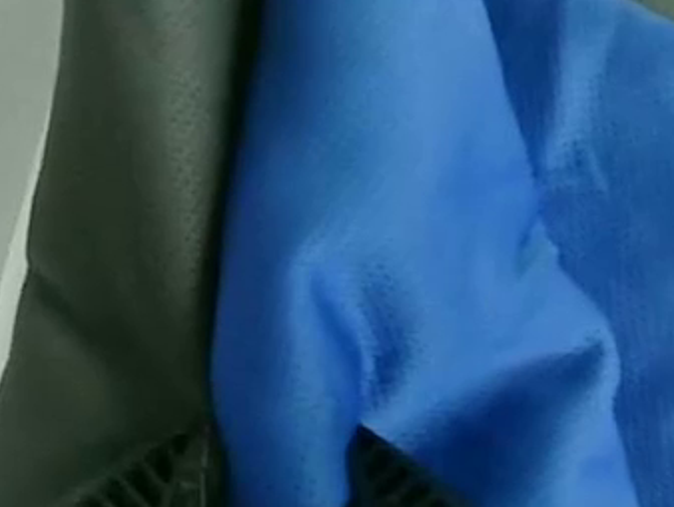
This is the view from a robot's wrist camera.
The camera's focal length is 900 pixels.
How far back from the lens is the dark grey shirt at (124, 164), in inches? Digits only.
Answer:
5.3
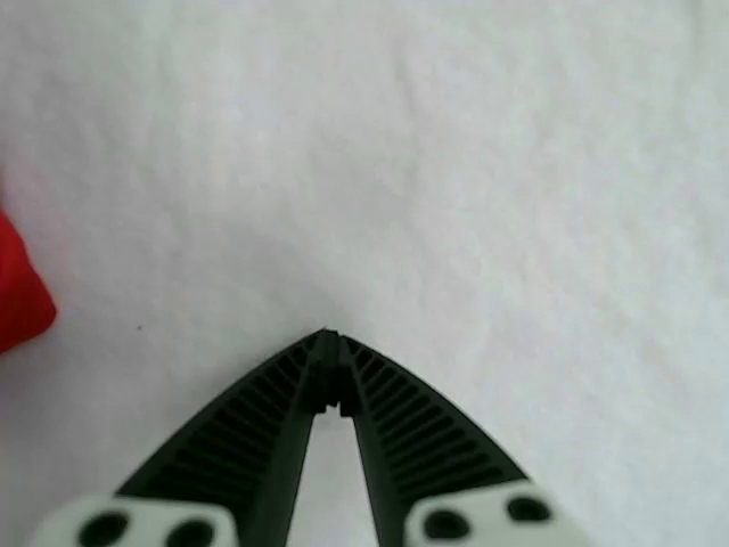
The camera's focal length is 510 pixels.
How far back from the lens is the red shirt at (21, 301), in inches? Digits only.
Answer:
5.1
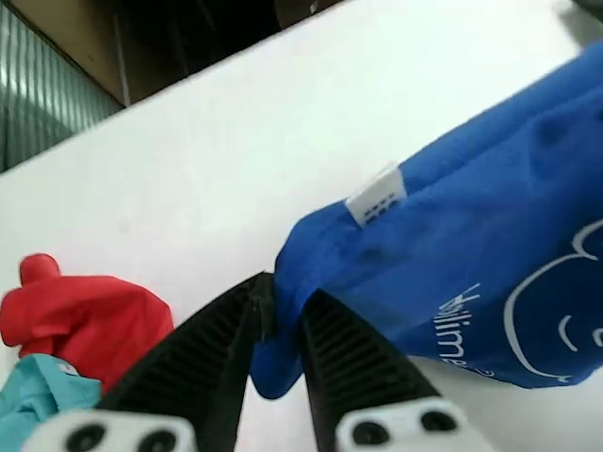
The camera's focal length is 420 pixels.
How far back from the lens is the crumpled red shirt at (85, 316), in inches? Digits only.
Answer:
16.1
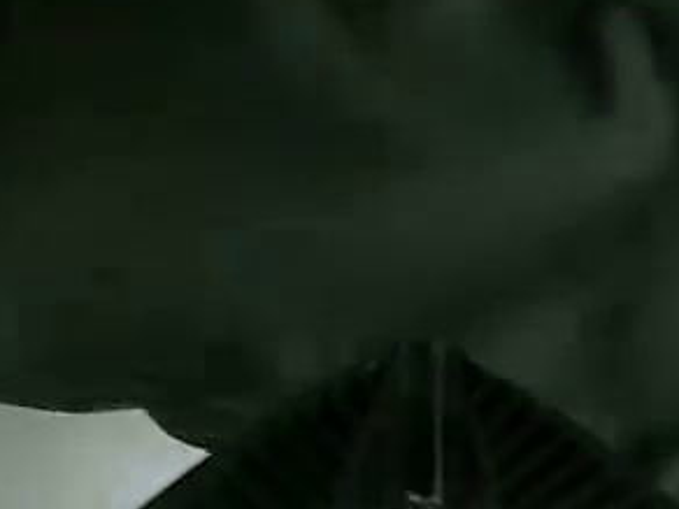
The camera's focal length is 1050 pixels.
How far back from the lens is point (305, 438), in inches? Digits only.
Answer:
4.5
